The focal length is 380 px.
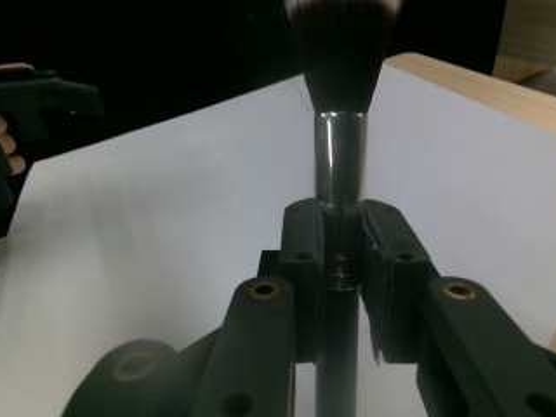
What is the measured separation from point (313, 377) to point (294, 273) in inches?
6.08

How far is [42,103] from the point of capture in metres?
0.321

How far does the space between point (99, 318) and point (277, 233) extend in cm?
14.1

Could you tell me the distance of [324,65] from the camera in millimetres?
78

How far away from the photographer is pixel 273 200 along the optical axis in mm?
338

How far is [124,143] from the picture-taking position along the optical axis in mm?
509

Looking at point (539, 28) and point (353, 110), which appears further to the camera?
point (539, 28)

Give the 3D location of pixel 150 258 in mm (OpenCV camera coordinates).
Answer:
(-103, 40, 313)

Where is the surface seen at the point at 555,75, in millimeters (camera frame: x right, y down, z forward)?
(1225, -589, 1571)

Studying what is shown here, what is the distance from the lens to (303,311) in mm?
74

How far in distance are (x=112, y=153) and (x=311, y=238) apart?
1.543 ft

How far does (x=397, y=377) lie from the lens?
192 millimetres

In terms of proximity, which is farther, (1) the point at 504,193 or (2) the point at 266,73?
(2) the point at 266,73

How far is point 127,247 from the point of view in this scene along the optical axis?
331 mm

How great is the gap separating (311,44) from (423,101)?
39.3 centimetres

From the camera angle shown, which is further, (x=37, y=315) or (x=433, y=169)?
(x=433, y=169)

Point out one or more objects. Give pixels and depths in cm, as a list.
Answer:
- makeup brush (337, 112): 8.0 cm

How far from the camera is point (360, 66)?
0.077 metres
